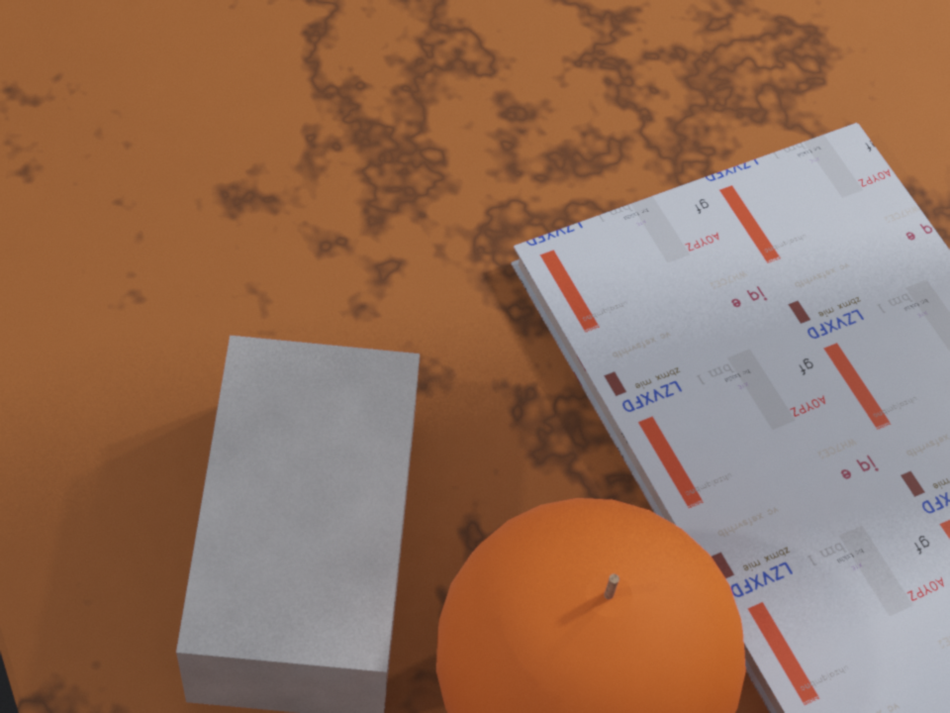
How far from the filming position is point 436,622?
526 mm

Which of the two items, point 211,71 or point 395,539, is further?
point 211,71

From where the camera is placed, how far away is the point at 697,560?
46.8 centimetres

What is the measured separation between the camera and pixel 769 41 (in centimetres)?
65.4

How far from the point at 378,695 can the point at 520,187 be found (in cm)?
19.7

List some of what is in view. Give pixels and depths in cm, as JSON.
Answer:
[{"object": "block", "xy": [300, 529], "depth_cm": 49.7}]

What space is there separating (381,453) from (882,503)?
0.157 metres

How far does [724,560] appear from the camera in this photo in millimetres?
532

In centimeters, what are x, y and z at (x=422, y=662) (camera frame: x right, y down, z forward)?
(-1.5, 8.9, 52.0)

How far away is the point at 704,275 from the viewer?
58.5 cm

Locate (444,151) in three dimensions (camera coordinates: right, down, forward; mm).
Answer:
(-10, -71, 617)

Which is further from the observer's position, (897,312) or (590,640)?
(897,312)

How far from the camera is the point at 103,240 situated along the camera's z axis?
0.588 metres

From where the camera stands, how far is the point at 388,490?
1.658 feet

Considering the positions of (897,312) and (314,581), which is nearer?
(314,581)

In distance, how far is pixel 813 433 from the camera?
0.556m

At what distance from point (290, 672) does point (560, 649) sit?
0.268 feet

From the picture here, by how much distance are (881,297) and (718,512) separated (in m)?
0.100
